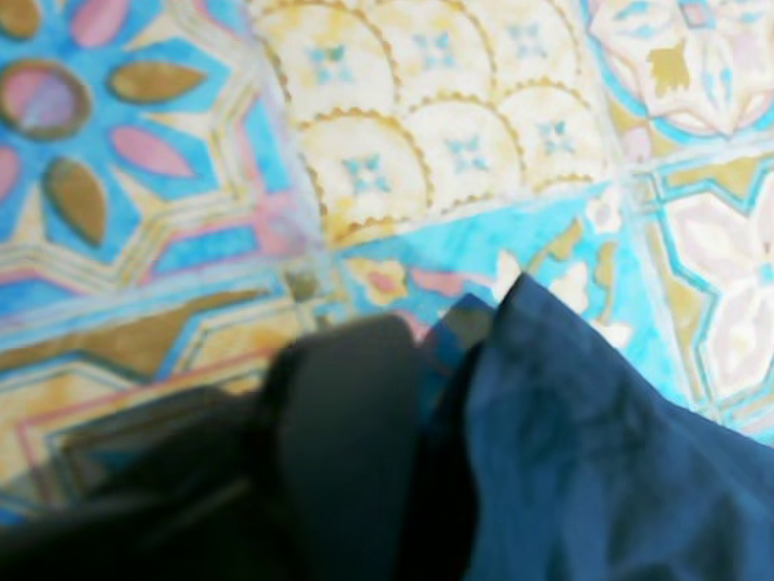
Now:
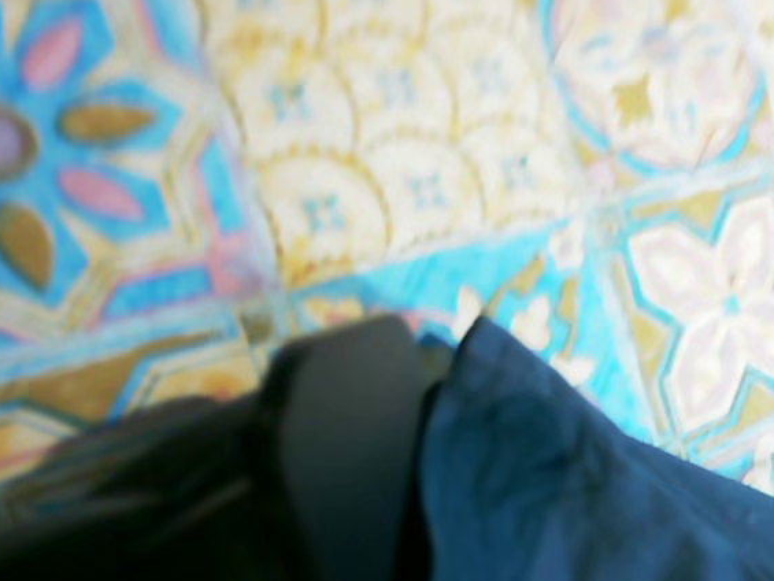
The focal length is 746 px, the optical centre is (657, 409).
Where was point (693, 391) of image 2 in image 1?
[729, 358]
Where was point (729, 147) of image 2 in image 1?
[765, 115]
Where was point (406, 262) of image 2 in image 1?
[447, 224]
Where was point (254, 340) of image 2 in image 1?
[299, 297]
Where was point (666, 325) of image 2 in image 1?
[702, 292]
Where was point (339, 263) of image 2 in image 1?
[381, 224]
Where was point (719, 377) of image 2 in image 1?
[755, 345]
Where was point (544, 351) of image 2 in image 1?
[584, 313]
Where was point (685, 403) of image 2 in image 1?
[721, 370]
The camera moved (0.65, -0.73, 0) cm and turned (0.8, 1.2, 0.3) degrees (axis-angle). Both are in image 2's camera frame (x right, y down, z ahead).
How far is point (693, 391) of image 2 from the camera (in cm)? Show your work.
In image 1: (729, 358)
Lens distortion: small
Corrected for the turn = (729, 358) rotated by (-0.8, -1.2, -0.3) degrees = (713, 368)
Disparity in y = 368 − 391 = -23 px
Pixels from centre = 368 − 409 = -41 px
Depth = (focal length × move down − pixels from centre × move ahead) / disparity = (746 × (-0.73) − (-41) × 0) / (-23) = (-544.58 − 0) / (-23) = -544.58 / (-23) = 23.7 cm
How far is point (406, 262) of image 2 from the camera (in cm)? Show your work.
In image 1: (447, 224)
Lens distortion: small
Corrected for the turn = (447, 224) rotated by (-0.8, -1.2, -0.3) degrees = (430, 235)
Disparity in y = 235 − 262 = -27 px
Pixels from centre = 235 − 409 = -174 px
Depth = (focal length × move down − pixels from centre × move ahead) / disparity = (746 × (-0.73) − (-174) × 0) / (-27) = (-544.58 − 0) / (-27) = -544.58 / (-27) = 20.2 cm
